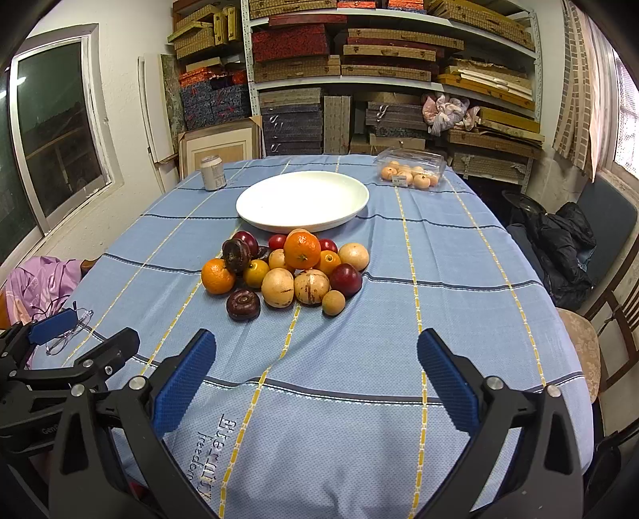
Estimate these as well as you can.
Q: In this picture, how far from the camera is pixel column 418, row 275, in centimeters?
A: Somewhere near 32.2 cm.
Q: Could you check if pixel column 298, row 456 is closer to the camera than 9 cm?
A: no
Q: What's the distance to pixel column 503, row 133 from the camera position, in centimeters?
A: Depth: 97.8 cm.
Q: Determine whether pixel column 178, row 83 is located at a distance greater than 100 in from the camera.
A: no
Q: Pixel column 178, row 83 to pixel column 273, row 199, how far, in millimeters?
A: It's about 1677 mm.
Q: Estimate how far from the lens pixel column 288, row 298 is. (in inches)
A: That's 11.2 in.
